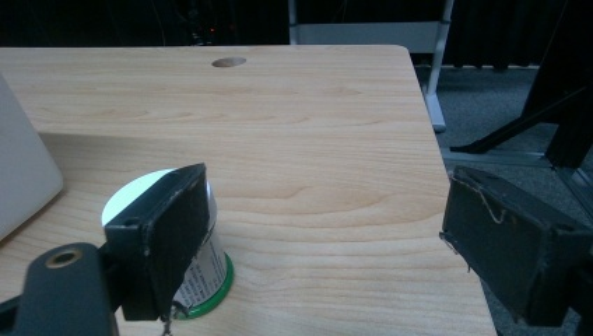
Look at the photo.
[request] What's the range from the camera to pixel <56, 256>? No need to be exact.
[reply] Around 6 centimetres.
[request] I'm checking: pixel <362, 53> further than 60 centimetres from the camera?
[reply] No.
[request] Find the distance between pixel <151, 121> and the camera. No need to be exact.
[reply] Around 30 centimetres.
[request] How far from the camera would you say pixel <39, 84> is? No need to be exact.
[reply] Around 40 centimetres.
